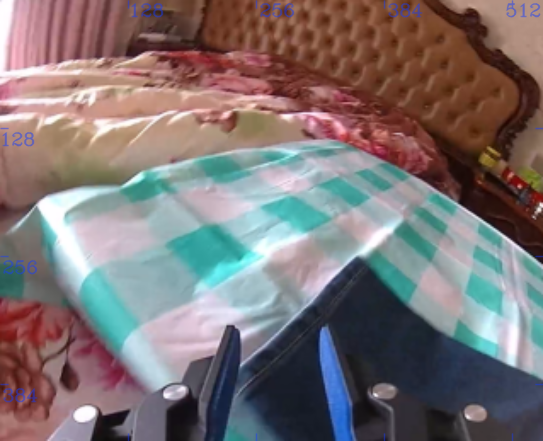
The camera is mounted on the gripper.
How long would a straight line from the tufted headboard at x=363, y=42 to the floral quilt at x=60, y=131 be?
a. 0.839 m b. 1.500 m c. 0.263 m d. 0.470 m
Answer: b
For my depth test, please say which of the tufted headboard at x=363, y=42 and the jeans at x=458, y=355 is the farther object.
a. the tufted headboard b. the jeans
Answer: a
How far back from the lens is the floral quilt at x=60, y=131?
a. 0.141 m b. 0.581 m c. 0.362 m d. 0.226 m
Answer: c
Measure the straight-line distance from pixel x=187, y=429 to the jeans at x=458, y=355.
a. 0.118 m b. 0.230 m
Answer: b
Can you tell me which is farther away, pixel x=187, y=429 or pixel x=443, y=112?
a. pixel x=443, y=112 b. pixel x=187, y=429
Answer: a
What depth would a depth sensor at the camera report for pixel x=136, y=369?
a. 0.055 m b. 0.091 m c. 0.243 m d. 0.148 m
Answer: d
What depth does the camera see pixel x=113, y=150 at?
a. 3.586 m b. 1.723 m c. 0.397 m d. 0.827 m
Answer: c
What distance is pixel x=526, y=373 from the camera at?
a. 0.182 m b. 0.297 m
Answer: a
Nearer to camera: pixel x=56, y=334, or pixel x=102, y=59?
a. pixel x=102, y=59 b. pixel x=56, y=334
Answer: b
